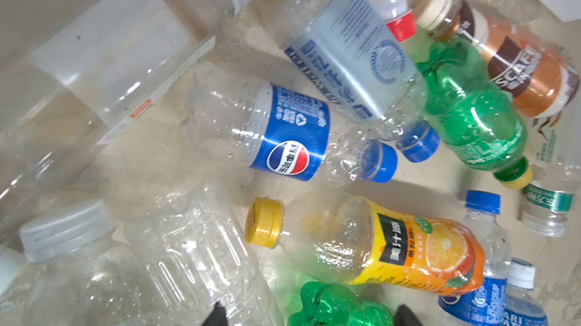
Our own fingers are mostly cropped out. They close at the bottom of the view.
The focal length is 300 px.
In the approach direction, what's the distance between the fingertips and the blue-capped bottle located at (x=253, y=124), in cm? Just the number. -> 9.9
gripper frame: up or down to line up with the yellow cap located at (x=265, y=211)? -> down
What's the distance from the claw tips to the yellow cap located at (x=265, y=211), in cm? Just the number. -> 11.2
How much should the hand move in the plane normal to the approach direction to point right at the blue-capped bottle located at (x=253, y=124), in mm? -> 35 left / 22 up
